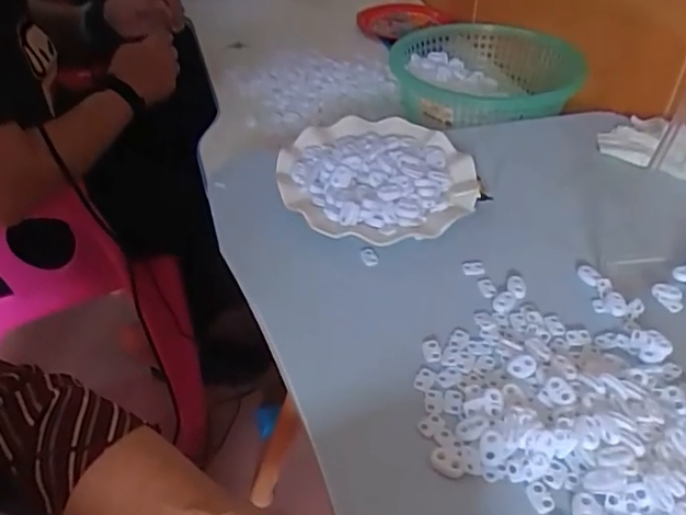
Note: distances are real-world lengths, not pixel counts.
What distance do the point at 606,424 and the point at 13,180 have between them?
677 millimetres

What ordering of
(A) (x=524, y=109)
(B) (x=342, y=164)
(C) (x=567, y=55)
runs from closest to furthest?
(B) (x=342, y=164), (A) (x=524, y=109), (C) (x=567, y=55)

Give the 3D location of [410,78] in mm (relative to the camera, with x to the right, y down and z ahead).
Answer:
(87, -231, 812)

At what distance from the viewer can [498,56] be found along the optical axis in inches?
36.97

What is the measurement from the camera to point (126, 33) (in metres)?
0.941

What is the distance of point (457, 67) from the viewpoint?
0.903m

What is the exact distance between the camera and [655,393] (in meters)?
0.434

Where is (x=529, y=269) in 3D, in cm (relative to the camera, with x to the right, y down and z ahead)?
(16.1, 1.0, 54.4)

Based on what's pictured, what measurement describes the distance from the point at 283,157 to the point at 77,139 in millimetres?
545

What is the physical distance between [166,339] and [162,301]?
8.7 cm

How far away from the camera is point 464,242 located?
0.552 meters

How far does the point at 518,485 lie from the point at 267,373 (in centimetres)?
94.2

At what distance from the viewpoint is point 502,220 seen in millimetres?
575

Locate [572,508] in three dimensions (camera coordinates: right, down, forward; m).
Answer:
(0.137, 0.150, 0.377)

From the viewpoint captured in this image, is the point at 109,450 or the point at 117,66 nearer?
the point at 109,450

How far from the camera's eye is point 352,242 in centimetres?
53.9

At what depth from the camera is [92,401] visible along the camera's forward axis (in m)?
0.394

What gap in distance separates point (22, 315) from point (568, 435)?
801mm

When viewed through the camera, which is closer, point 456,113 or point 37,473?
point 37,473

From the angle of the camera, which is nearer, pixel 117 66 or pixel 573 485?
pixel 573 485

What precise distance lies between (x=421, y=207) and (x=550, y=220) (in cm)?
11.8

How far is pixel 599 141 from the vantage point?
0.687m

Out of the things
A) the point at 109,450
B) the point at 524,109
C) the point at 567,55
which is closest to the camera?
the point at 109,450
